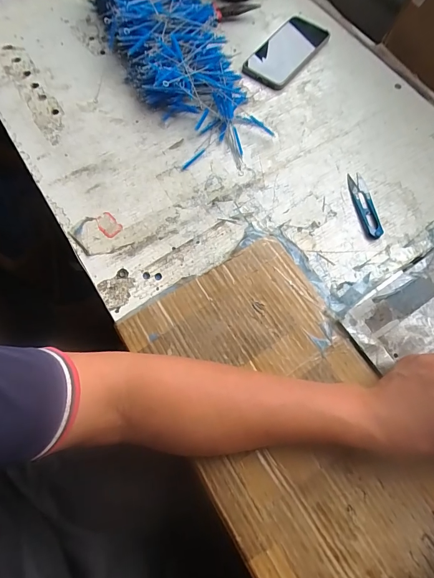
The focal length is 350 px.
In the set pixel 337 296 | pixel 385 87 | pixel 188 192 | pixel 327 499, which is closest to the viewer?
pixel 327 499

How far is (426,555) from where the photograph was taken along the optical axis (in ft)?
1.117

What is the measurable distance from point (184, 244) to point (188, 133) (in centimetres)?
18.1

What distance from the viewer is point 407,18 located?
54.7 centimetres

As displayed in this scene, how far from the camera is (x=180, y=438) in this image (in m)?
0.318

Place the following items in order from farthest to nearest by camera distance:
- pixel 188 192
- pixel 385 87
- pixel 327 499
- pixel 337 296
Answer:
pixel 385 87 → pixel 188 192 → pixel 337 296 → pixel 327 499

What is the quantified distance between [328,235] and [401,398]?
8.35 inches

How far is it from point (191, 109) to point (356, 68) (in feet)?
1.012

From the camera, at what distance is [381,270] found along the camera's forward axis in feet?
1.426

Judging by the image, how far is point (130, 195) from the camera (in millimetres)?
460

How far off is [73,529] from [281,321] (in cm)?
29.8

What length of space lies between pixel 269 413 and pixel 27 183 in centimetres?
111.9

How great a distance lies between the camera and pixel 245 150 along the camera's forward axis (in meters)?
0.489

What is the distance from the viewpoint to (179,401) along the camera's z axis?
1.027 feet

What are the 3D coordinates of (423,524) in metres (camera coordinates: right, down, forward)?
(0.195, 0.220, 0.347)

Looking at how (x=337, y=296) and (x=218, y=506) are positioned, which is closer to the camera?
(x=218, y=506)

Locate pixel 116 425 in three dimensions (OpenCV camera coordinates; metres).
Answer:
(-0.086, 0.116, 0.312)

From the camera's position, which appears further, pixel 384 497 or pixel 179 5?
pixel 179 5

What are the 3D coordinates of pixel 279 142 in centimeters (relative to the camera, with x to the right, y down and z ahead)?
(9.2, -21.7, 49.4)

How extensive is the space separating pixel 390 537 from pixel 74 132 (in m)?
0.609

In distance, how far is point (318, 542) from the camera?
34.3 cm

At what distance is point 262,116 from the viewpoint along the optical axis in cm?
50.9

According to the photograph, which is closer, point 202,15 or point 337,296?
point 337,296
